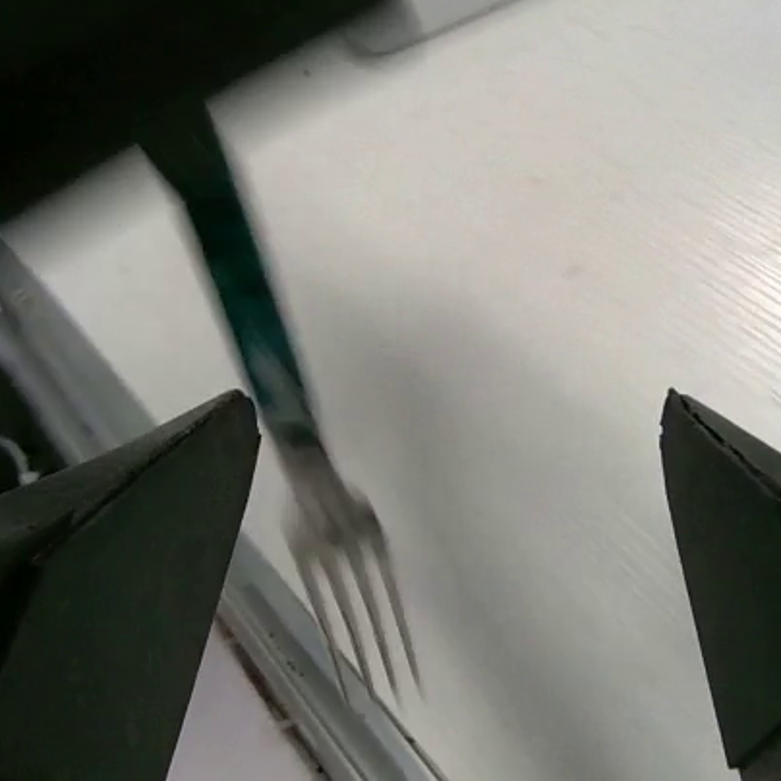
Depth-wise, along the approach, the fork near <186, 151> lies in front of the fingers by 12 millimeters.
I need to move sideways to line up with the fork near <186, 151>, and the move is 40 millimeters to the left.
